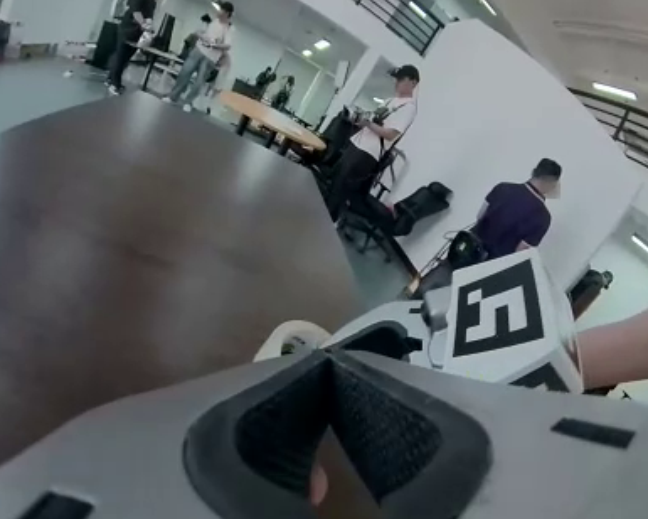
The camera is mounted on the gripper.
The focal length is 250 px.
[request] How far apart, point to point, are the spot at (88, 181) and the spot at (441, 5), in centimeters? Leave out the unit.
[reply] 807.9
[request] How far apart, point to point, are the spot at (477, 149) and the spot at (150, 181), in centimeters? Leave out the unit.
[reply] 316.1
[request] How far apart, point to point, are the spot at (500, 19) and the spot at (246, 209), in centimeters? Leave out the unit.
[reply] 737.8
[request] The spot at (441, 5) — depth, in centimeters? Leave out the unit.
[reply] 422.9
